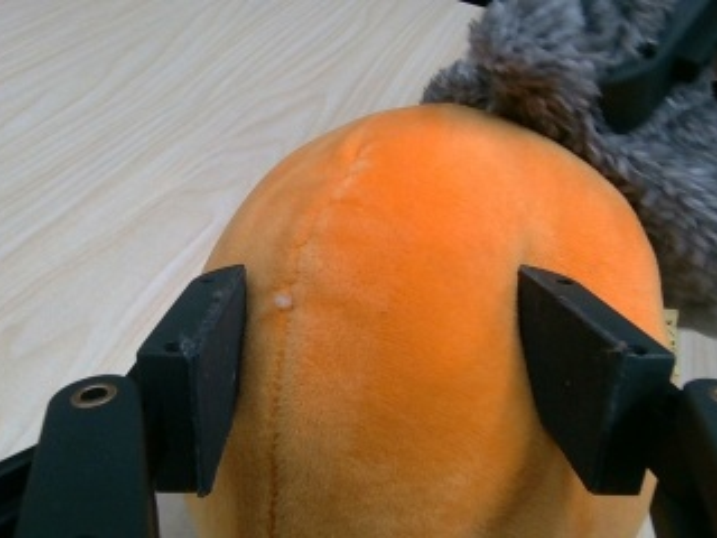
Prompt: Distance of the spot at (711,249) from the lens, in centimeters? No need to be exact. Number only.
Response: 12

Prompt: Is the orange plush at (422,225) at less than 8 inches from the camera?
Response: Yes.

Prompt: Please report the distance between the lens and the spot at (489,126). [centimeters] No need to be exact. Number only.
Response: 11

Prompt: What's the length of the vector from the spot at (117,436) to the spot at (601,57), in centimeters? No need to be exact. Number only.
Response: 12

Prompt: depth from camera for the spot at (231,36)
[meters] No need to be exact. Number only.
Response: 0.34

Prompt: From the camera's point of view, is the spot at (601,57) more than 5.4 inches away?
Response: No.

